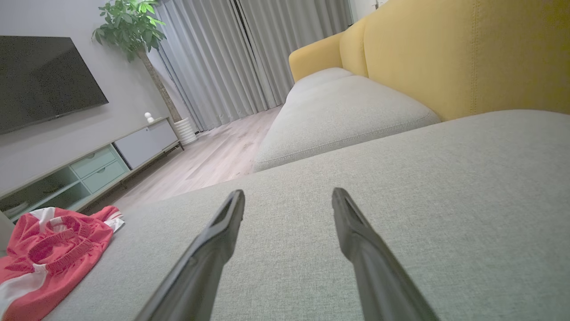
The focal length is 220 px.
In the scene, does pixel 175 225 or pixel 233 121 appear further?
pixel 233 121

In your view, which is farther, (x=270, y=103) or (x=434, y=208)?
(x=270, y=103)

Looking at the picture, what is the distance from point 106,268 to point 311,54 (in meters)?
2.766

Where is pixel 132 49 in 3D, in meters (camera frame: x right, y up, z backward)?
(-2.018, 1.698, -2.813)

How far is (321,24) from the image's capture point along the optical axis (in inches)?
123.28

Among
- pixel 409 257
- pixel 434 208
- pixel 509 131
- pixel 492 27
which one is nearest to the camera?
pixel 409 257

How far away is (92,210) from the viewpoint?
6.574 feet

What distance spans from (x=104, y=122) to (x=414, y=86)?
9.820 ft

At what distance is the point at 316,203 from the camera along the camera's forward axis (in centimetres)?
29.3

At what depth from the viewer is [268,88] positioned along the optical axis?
3.628 meters

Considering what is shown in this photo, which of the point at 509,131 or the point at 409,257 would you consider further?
the point at 509,131

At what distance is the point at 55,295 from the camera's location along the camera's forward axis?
11.84 inches

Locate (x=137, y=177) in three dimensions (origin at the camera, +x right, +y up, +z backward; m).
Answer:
(-1.788, 0.013, -2.621)

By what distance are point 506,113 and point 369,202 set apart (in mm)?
349

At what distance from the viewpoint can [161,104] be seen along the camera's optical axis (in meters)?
3.283

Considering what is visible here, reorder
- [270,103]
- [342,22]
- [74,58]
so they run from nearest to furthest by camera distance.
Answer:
[74,58], [342,22], [270,103]

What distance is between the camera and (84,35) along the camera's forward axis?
92.78 inches

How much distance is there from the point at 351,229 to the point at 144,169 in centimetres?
333.6

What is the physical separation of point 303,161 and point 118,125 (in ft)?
9.783

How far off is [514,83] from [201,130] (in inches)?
166.65

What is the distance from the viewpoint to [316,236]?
0.245 meters

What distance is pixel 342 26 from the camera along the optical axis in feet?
10.225

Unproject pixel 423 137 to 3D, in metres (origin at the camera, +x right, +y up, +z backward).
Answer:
(0.242, 0.071, -0.379)
